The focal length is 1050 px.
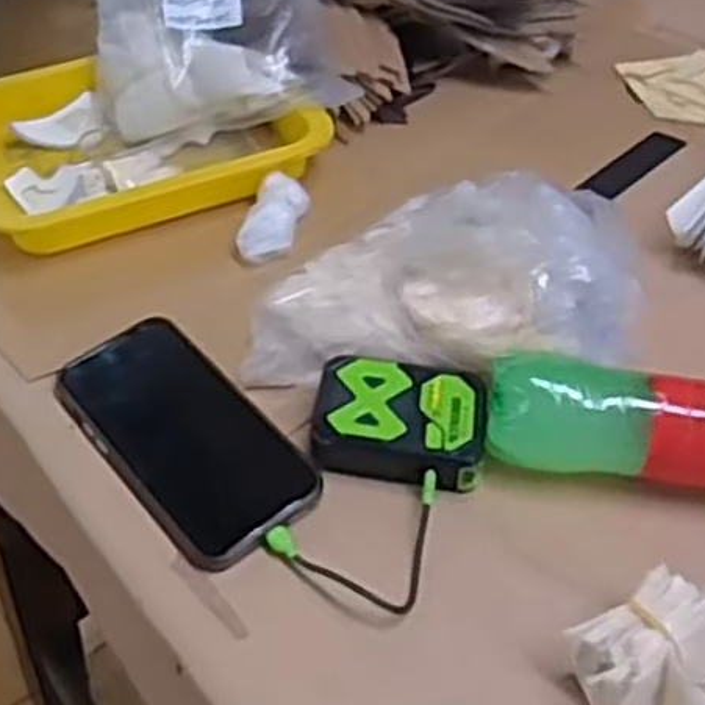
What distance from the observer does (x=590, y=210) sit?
0.649 meters

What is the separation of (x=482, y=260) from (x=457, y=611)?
0.191 m

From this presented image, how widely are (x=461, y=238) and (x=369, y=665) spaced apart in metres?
0.234

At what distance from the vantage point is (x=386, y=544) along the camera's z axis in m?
0.546

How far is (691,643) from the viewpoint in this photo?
490 millimetres

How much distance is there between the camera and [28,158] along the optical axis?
29.85 inches

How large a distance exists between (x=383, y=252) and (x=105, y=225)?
0.193 meters

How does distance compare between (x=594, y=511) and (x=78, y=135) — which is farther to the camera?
(x=78, y=135)

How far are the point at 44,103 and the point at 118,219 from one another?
0.488 ft

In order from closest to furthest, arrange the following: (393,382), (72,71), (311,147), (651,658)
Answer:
(651,658)
(393,382)
(311,147)
(72,71)

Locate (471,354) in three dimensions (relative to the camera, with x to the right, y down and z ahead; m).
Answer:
(0.064, -0.001, 0.599)

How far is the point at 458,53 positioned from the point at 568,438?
39.6cm

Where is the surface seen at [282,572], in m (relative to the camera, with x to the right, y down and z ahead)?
(-0.036, 0.106, 0.535)

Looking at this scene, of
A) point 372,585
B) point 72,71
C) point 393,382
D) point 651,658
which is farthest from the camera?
point 72,71

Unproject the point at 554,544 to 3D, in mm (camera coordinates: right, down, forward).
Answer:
(97, 92, 555)

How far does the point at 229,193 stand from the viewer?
2.356 ft

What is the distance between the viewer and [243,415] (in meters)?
0.591

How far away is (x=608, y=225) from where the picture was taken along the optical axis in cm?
64.7

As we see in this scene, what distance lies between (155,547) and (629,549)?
23.4 cm

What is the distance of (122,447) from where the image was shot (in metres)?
0.576

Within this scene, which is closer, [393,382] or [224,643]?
[224,643]

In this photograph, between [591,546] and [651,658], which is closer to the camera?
[651,658]

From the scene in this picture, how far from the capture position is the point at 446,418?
22.58 inches
